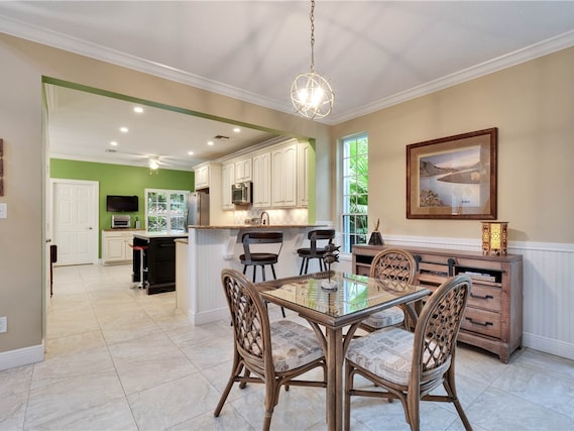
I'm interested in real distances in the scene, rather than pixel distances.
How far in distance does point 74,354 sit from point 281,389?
75.3 inches

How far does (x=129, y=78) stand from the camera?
2952 millimetres

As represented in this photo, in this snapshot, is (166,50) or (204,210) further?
(204,210)

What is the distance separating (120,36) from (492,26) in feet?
10.2

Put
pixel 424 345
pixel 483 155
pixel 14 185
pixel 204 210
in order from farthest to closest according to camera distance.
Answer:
pixel 204 210 → pixel 483 155 → pixel 14 185 → pixel 424 345

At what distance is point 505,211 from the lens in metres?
2.78

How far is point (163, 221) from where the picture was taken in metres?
8.72

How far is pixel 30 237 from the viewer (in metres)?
2.54

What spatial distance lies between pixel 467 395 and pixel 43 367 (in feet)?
10.5

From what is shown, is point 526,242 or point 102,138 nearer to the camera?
point 526,242

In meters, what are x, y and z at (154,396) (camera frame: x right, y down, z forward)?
(-0.89, 1.22, 2.04)

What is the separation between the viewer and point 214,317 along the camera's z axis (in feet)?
11.5

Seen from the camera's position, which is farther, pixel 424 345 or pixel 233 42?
pixel 233 42

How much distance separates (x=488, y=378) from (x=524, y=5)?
9.06 feet

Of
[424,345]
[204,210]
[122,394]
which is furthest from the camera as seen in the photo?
[204,210]

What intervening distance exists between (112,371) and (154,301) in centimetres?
206

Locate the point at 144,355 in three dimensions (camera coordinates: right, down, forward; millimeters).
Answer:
(-1240, 1228, 2643)

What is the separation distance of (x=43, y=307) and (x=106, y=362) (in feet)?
2.54

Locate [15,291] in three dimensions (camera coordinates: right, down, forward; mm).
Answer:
(-2190, 612, 2485)

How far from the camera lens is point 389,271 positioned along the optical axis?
2.46 m

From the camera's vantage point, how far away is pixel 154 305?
163 inches

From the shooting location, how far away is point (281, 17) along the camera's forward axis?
2289 mm

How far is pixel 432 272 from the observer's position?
2.87 metres
